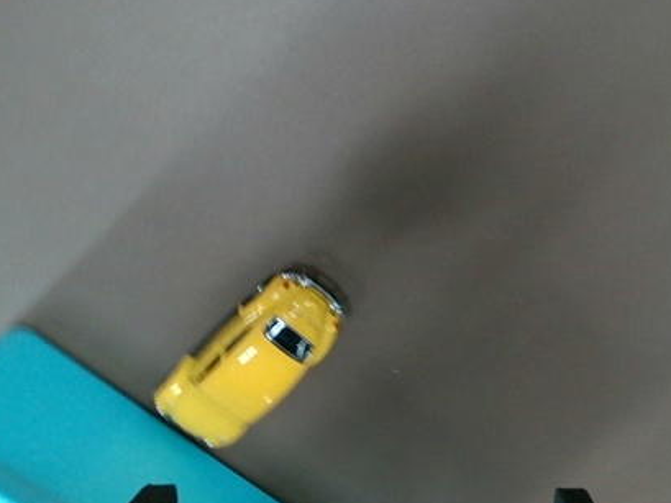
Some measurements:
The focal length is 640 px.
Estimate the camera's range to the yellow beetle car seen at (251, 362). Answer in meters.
0.310 meters
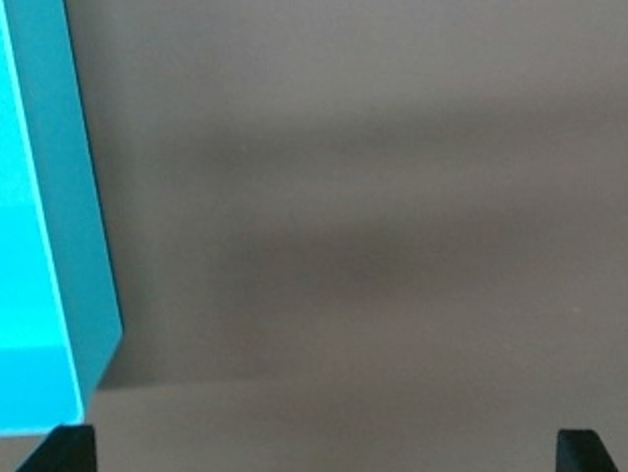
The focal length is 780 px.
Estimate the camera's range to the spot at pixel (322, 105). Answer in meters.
0.541 meters
